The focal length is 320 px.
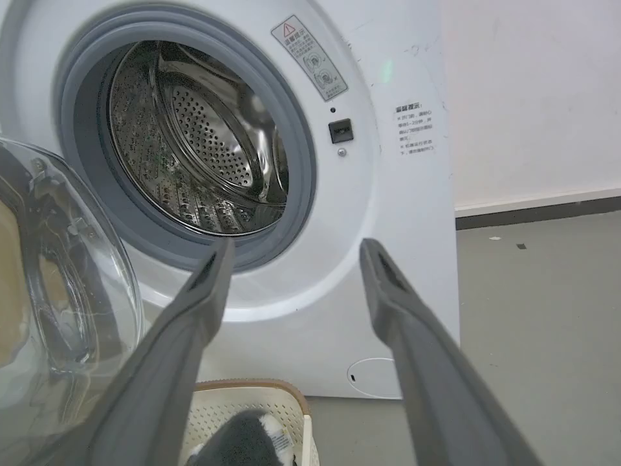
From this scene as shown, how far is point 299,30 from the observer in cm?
27.7

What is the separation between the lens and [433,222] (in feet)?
1.110

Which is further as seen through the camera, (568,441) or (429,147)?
(568,441)

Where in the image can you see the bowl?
[8,292]

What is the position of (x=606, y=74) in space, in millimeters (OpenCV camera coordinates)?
(606, -325, 648)

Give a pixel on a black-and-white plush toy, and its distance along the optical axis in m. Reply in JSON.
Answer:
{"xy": [247, 440], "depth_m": 0.437}

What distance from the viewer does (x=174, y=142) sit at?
716 mm

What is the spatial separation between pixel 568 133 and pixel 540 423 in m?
0.611

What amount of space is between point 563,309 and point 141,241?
30.53 inches

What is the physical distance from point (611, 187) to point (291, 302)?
0.837m

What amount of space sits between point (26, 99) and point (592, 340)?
94.1 cm

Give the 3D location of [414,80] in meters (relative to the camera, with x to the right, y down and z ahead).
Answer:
(0.087, -0.127, 0.268)

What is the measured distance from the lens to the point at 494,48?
0.655 m

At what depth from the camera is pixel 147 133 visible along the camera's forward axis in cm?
65.0

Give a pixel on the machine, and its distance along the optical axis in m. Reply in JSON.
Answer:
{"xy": [396, 227], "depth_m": 0.351}

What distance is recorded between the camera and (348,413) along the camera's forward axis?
565 millimetres

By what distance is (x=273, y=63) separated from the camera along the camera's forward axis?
29.8 cm

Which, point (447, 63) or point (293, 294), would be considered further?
point (447, 63)

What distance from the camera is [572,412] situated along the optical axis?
0.479 metres

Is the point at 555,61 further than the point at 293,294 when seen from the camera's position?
Yes
